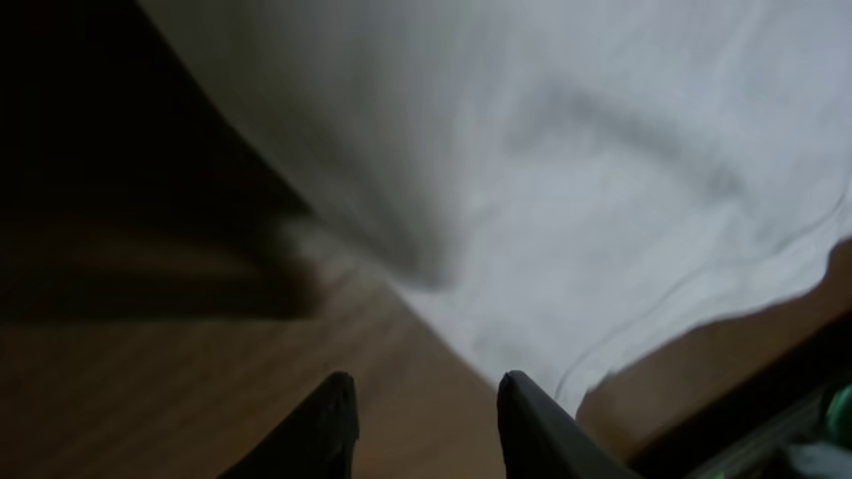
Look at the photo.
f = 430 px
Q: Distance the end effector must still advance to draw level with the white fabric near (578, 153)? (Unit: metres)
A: roughly 0.035 metres
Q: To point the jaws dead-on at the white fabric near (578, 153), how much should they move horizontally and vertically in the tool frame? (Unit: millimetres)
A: 38 millimetres to the right / 44 millimetres up
